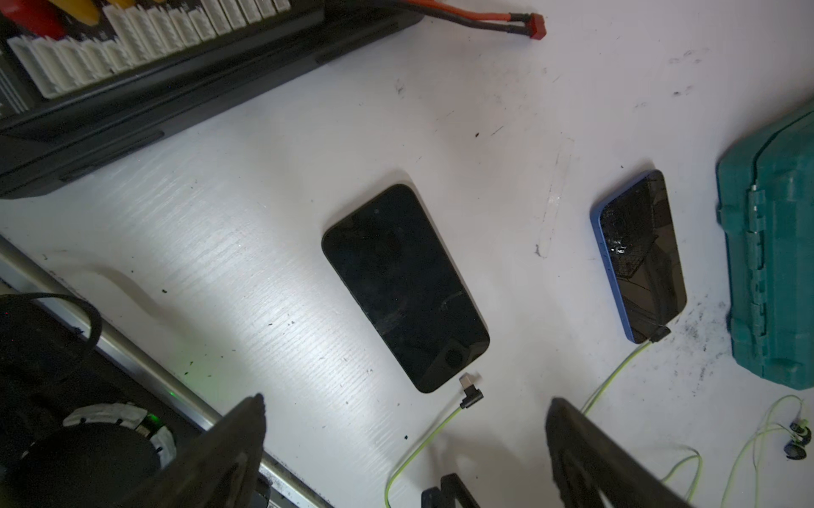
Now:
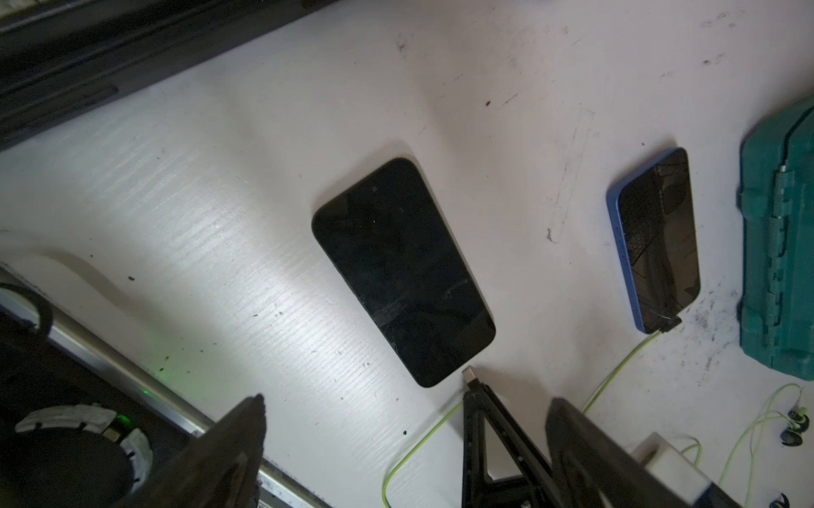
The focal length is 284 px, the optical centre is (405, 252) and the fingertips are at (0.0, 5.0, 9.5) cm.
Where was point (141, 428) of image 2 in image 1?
[168, 426]
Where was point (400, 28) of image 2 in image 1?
[398, 74]
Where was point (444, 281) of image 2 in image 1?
[440, 293]
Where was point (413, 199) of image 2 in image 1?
[411, 220]
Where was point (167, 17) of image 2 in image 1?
[208, 77]
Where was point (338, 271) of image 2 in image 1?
[343, 284]
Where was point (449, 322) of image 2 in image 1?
[445, 332]
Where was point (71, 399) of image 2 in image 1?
[110, 398]
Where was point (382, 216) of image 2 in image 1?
[383, 235]
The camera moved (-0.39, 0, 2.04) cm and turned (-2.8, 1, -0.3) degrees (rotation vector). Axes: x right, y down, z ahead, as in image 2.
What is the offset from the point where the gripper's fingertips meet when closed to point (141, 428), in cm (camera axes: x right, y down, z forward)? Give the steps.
Match in image 1: (168, 426)
Lens distortion: small
With the camera's turn undone = (168, 426) rotated by (2.8, -1, 0.3) degrees = (165, 409)
Disparity in x = 165 - 141 = 24 px
Pixels from centre = 165 - 405 = -240 px
Depth = (focal length · move right - pixels from centre · move ahead) / disparity = (284 · (-0.39) - (-240) · 2.04) / 24 = (-110.76 - (-489.6)) / 24 = 378.84 / 24 = 15.8 cm
Right of the camera ≈ -14.7 cm
Down from the camera ≈ 9.2 cm
Offset = (right, down, depth) - fingertips = (-14.7, 9.2, 15.8) - (0.0, 5.0, 9.5) = (-14.7, 4.2, 6.3) cm
If I closed now, would that point be between the fingertips? no
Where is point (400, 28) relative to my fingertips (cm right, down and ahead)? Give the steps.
Match in image 1: (398, 74)
Lens distortion: small
With the camera's turn undone = (398, 74) rotated by (2.8, -1, 0.3) degrees = (394, 54)
Disparity in y = 54 - 28 = 26 px
Pixels from centre = 54 - 252 = -198 px
Depth = (focal length · move down - pixels from centre · move ahead) / disparity = (284 · 0 - (-198) · 2.04) / 26 = (0 - (-403.92)) / 26 = 403.92 / 26 = 15.5 cm
Right of the camera ≈ -0.3 cm
Down from the camera ≈ -11.5 cm
Offset = (right, down, depth) - fingertips = (-0.3, -11.5, 15.5) - (0.0, 5.0, 9.5) = (-0.3, -16.5, 6.0) cm
If I closed now, would that point be between the fingertips? no
